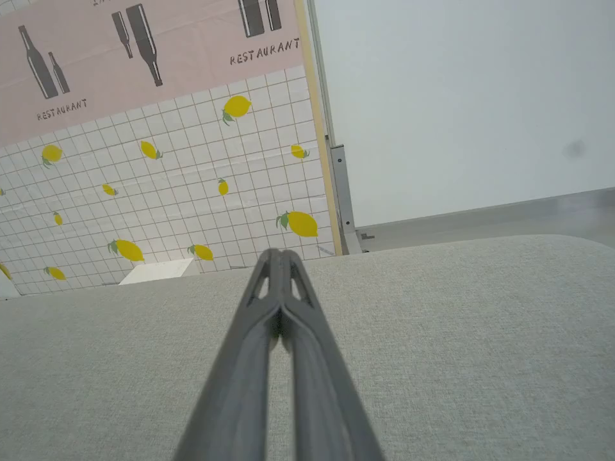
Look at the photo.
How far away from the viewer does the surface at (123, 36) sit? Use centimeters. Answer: That's 72.7 cm.
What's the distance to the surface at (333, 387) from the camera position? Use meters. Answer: The surface at (333, 387) sits about 0.064 m away.
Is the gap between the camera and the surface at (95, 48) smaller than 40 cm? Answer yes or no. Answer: No
